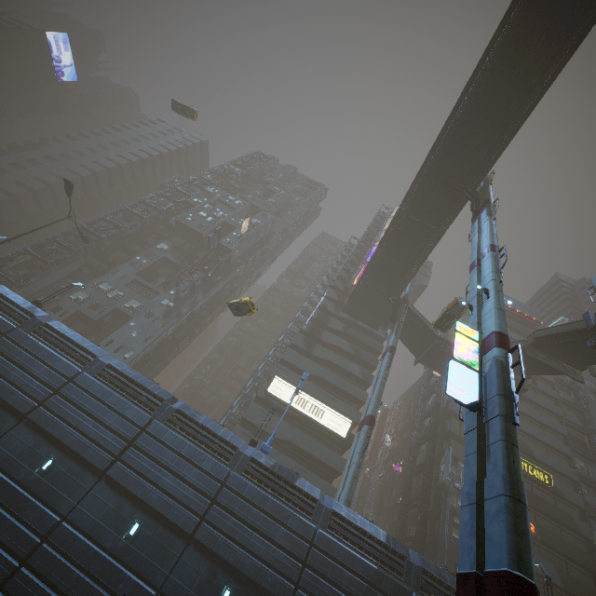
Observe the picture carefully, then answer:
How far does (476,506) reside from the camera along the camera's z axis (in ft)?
30.1

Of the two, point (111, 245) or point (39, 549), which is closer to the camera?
point (39, 549)

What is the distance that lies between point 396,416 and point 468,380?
1972 inches

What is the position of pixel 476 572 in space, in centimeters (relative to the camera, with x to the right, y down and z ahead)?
(478, 734, 798)

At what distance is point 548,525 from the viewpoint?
3091 centimetres

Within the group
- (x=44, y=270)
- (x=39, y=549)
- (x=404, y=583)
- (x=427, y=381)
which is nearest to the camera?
(x=39, y=549)

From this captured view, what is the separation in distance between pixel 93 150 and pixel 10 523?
74.8 m

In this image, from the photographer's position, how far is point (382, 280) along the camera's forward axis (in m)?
40.1

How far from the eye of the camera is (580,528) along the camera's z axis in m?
31.2

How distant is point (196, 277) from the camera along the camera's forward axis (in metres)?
44.6

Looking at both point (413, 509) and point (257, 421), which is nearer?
point (257, 421)

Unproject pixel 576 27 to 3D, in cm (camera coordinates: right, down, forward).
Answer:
(1996, -1936, 2133)

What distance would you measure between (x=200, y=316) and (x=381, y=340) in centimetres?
2986

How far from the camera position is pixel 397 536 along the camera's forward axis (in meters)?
33.0

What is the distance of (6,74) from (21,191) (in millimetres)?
37347

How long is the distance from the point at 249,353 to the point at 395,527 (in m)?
43.2

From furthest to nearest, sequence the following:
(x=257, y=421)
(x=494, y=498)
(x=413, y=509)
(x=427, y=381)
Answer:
(x=427, y=381), (x=413, y=509), (x=257, y=421), (x=494, y=498)

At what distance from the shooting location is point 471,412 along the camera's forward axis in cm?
1194

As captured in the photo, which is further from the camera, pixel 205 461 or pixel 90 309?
pixel 90 309

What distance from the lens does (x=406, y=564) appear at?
57.8ft

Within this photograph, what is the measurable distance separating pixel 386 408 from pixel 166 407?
5300cm

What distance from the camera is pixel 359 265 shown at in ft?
174

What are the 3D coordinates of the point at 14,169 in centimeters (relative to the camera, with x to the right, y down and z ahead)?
(-5198, -2364, 5462)
